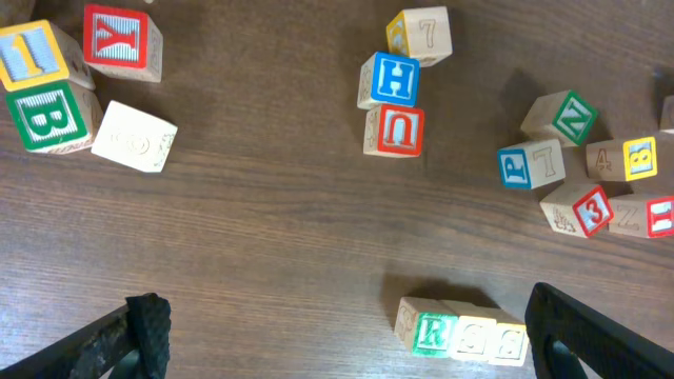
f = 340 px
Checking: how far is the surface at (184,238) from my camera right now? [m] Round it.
0.22 m
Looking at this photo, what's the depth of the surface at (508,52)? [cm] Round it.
26 cm
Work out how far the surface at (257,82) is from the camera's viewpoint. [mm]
226 mm
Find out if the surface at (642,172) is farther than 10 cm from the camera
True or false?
true
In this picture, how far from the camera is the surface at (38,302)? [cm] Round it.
21 cm
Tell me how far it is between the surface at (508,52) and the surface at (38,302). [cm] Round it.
37 cm
